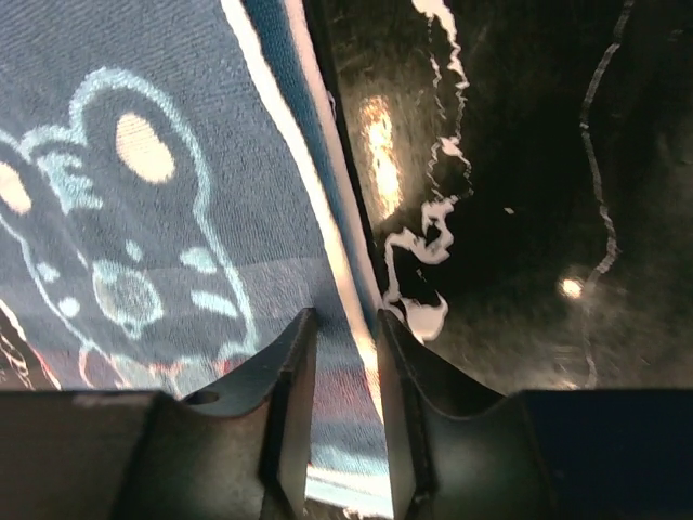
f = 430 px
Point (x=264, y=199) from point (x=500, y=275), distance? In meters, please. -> 0.080 meters.
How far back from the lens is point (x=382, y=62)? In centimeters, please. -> 11.4 centimeters.
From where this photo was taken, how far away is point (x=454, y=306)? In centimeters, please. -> 13.9 centimeters.
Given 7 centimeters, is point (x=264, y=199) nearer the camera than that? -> No.
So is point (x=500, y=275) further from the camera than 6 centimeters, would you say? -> Yes.
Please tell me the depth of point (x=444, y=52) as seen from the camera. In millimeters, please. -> 107 millimeters.
